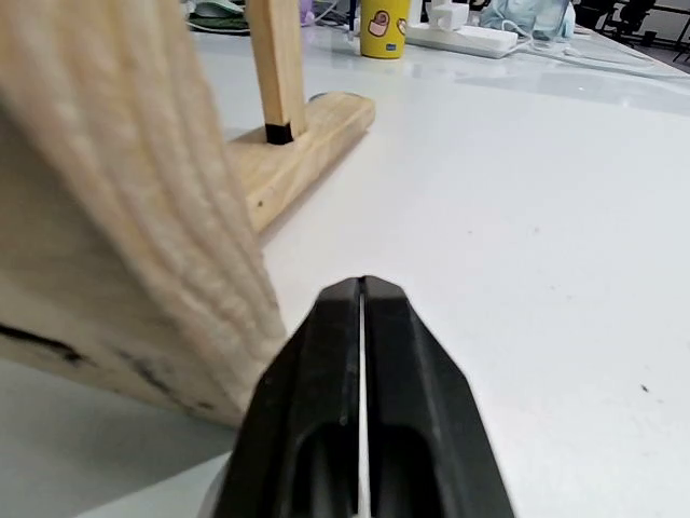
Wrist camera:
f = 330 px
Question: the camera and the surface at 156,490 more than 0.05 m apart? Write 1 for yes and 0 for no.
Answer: 1

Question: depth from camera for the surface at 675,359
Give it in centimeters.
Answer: I'd estimate 11.8 cm.

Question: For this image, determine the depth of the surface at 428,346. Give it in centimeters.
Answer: That's 6.8 cm.

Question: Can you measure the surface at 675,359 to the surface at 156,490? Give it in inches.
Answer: They're about 6.8 in apart.

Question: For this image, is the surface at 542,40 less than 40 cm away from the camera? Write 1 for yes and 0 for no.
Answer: 0

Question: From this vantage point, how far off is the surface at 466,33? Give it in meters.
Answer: 0.553 m or so.

